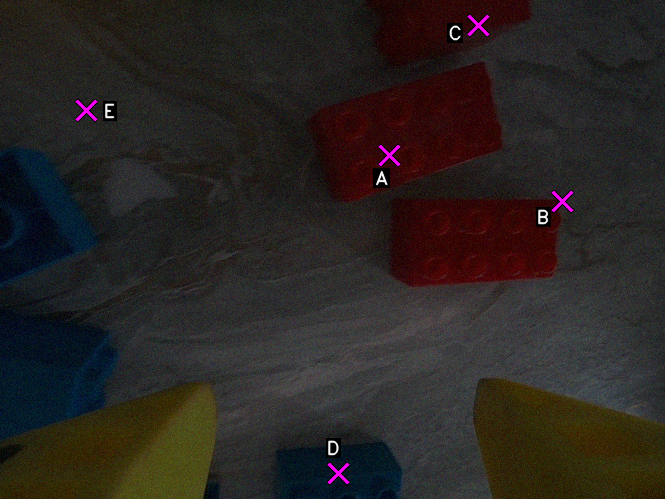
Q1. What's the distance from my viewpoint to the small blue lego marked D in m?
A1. 0.15

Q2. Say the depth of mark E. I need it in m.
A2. 0.13

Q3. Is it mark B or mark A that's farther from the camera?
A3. mark B

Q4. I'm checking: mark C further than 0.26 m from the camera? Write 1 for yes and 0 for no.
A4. 0

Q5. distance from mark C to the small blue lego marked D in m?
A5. 0.16

